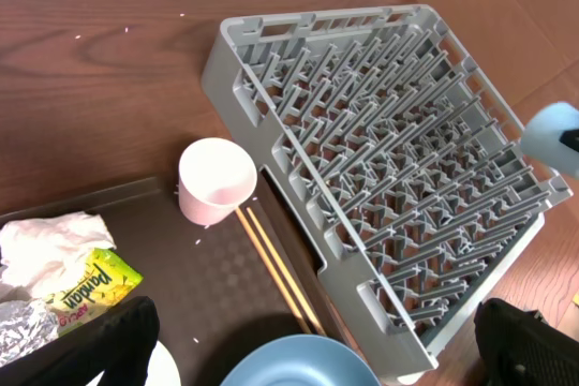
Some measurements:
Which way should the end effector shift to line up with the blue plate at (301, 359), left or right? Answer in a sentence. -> In the photo, the blue plate at (301, 359) is found to the left of the gripper.
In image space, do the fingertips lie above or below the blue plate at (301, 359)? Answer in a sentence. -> In the image, the fingertips are above the blue plate at (301, 359).
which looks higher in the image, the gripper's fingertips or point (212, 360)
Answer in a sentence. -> The gripper's fingertips are higher in the image.
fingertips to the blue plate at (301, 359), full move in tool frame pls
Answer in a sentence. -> The TCP reaches the blue plate at (301, 359) after a tool-frame translation of 0.7 in left, 9.7 in down and 7.1 in forward.
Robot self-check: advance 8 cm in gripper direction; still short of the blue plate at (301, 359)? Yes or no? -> yes
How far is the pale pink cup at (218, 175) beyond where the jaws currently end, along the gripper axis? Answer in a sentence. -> To be level with the pale pink cup at (218, 175), the gripper must still advance 11.0 in.
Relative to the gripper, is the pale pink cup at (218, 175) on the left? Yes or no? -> yes
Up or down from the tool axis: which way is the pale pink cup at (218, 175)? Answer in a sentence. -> To aim directly at the pale pink cup at (218, 175), the end effector must shift, in its own frame, down.
